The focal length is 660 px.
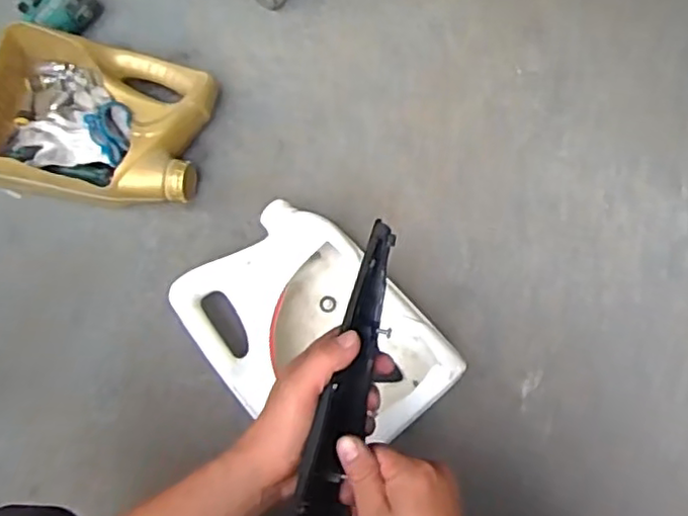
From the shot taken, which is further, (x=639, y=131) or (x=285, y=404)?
(x=639, y=131)

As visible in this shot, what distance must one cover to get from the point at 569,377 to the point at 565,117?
355 mm

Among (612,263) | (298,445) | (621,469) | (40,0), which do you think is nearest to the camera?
(298,445)

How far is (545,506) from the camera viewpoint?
2.399 ft

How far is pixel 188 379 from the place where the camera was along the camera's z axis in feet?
2.594

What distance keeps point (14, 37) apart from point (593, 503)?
922mm

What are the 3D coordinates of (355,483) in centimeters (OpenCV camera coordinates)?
(0.8, 14.8, 43.3)

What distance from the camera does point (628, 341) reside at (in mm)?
796

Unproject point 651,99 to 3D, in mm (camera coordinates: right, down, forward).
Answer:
(416, -215, 906)

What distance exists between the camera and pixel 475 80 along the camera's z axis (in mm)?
919

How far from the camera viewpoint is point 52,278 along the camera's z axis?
84.3cm

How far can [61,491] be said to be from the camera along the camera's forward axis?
0.752 metres

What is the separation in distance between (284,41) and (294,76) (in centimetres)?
6.3

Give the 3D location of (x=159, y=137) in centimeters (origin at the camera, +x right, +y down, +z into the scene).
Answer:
(-23.1, -15.1, 82.2)

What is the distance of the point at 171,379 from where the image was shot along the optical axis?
0.783 m

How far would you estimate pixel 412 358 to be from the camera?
0.794m

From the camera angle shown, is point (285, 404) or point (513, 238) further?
point (513, 238)

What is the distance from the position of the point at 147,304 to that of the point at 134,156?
0.184m

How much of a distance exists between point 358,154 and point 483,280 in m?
0.234

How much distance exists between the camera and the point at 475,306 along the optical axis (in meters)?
0.817

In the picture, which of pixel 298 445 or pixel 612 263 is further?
pixel 612 263

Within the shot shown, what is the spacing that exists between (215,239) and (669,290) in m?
0.571

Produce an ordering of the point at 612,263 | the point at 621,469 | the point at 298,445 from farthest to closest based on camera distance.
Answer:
the point at 612,263, the point at 621,469, the point at 298,445
